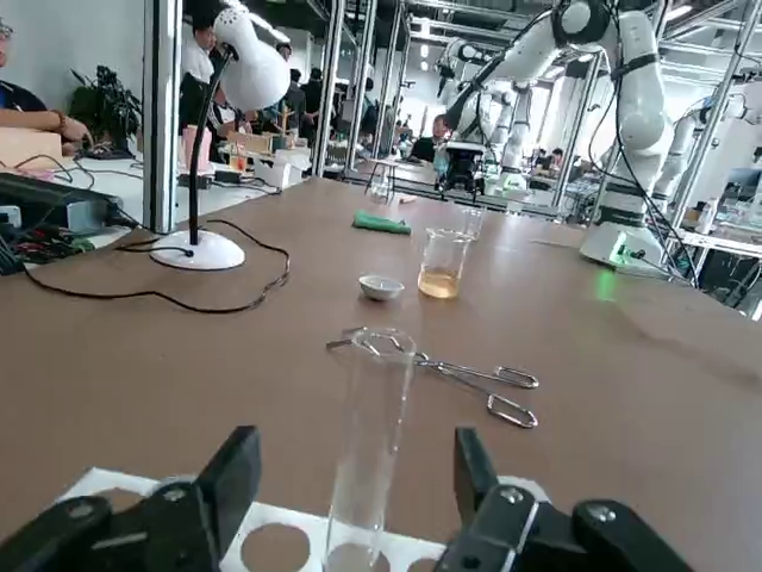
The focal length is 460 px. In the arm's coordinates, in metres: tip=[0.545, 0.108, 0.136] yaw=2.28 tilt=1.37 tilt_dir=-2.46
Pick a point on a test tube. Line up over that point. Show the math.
Test tube: pixel (368, 466)
Where the gripper would land: (358, 442)
Gap right in the picture ≈ 0.003 m
Gap up in the picture ≈ -0.022 m
Picture right, in the arm's axes = (cos(yaw), sin(yaw)) = (cos(2.28), sin(2.28)) = (-0.651, 0.759)
Picture up, in the arm's axes = (-sin(yaw), cos(yaw)) = (-0.759, -0.651)
Move = gap right × picture right + gap up × picture up = 0.003 × (-0.651, 0.759) + (-0.022) × (-0.759, -0.651) = (0.015, 0.017) m
Target = tip + move = (0.545, 0.108) + (0.015, 0.017) = (0.560, 0.125) m
Distance to move = √(0.015² + 0.017²) = 0.023 m
Lined up already (within 0.02 m)? 0.023 ≥ 0.02, so no
